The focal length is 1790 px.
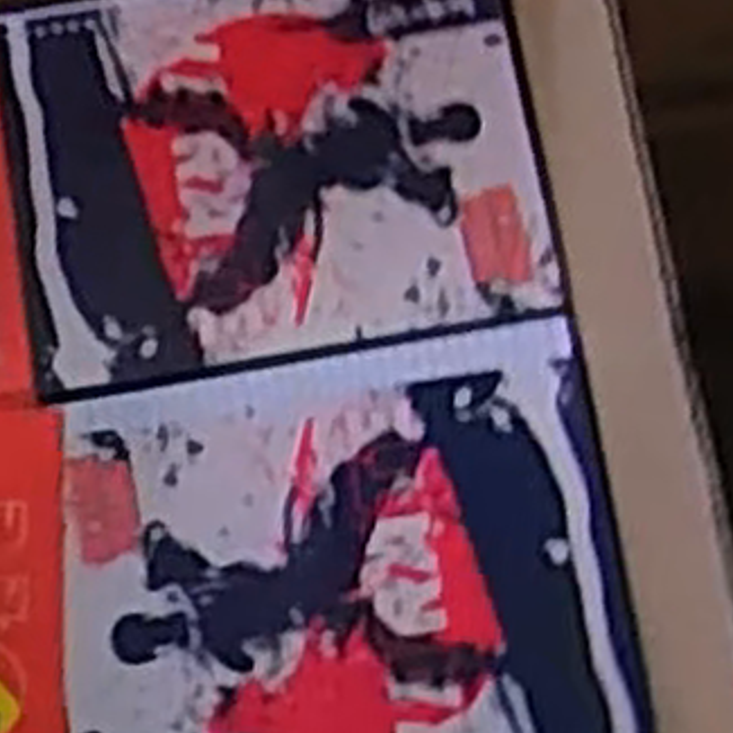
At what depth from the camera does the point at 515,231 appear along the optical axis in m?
0.67

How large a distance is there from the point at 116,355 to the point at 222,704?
13.0 cm

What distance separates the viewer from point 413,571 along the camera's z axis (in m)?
0.65

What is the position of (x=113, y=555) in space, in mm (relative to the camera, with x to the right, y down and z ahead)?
(-90, 67, 647)

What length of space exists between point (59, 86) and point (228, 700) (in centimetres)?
23.8

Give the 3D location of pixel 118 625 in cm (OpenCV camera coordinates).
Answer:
(-8.8, 9.1, 64.2)

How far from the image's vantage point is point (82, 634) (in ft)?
2.10

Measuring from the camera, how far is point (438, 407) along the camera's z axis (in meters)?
0.66

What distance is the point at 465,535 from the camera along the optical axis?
0.65 meters

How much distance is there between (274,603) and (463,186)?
0.17m

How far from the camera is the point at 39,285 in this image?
66.7 cm

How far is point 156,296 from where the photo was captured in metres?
0.67

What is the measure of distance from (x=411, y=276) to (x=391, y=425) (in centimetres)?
5.6

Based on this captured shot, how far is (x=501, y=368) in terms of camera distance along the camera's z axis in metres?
0.66

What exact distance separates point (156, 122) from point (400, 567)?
0.626ft

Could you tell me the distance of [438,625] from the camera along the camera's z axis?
0.64 meters

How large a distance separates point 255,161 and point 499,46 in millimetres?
105

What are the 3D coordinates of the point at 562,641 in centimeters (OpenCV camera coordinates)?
(6.8, 9.5, 64.0)
